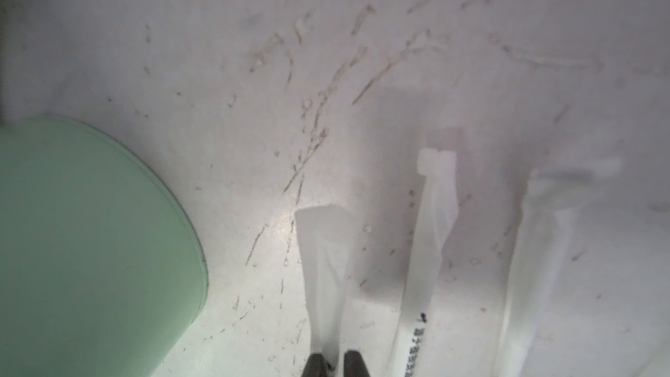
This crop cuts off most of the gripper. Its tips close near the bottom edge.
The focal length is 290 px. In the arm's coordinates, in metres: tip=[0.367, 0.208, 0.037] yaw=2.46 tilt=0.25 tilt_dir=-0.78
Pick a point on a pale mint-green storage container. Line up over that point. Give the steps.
Pale mint-green storage container: pixel (67, 277)
Going straight down, the gripper lands at: (347, 317)
Error right in the picture ≈ -0.069 m
Error up in the picture ≈ 0.036 m
Picture right, in the arm's axes = (cos(yaw), sin(yaw)) = (cos(2.46), sin(2.46)) = (-0.777, 0.630)
Picture up, in the arm's axes = (-sin(yaw), cos(yaw)) = (-0.630, -0.777)
Move = error right × picture right + error up × picture up = -0.069 × (-0.777, 0.630) + 0.036 × (-0.630, -0.777) = (0.031, -0.071) m
Target = tip + move = (0.367, 0.208) + (0.031, -0.071) = (0.398, 0.137) m
Distance to move = √(0.031² + (-0.071)²) = 0.077 m
Lined up before moving (within 0.02 m)? 0.077 ≥ 0.02, so no
